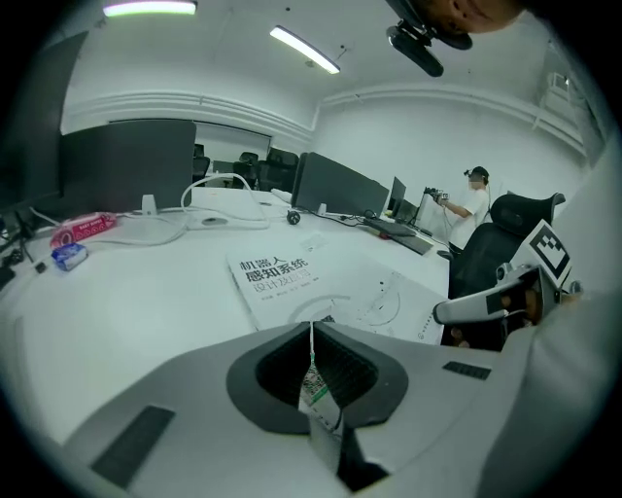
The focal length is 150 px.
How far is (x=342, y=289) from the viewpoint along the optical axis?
0.704 ft

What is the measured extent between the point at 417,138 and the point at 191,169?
2.907m

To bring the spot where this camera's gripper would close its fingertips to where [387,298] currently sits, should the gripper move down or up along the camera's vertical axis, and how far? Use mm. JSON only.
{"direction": "down", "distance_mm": 23}

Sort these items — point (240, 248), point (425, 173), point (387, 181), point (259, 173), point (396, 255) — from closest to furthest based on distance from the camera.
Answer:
point (240, 248)
point (396, 255)
point (259, 173)
point (425, 173)
point (387, 181)

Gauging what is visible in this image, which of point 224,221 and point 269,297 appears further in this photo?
point 224,221

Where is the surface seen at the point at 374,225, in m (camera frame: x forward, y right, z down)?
(0.598, 0.276, -0.111)

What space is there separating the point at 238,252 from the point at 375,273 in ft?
0.877

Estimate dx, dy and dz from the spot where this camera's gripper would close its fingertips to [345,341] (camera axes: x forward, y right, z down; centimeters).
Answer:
(-3.6, 1.2, -0.2)

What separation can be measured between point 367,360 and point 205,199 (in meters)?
0.693

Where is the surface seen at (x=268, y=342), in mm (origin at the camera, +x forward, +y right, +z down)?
(72, -23, 51)

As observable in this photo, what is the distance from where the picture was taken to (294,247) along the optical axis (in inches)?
12.44

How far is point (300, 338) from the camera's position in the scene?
0.090 meters

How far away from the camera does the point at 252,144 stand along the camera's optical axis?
2952 mm

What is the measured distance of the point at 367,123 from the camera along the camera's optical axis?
218.3 centimetres

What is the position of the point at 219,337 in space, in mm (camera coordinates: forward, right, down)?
(112, -85, 80)

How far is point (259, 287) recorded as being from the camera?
0.177m

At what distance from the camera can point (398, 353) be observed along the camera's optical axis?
0.054 meters

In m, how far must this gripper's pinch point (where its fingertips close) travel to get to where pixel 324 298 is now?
0.078

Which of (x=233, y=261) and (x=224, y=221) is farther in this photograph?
(x=224, y=221)

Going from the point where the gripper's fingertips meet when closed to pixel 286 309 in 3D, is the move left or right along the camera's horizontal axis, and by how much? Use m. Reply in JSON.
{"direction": "left", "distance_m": 0.035}

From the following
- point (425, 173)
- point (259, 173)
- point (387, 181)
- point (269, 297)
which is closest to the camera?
point (269, 297)

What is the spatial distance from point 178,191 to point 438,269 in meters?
0.890

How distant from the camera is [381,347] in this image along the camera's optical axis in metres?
0.061

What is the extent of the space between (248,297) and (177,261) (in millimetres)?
139

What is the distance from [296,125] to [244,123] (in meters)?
1.152

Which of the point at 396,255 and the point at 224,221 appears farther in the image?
the point at 396,255

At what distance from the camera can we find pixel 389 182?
7.089 feet
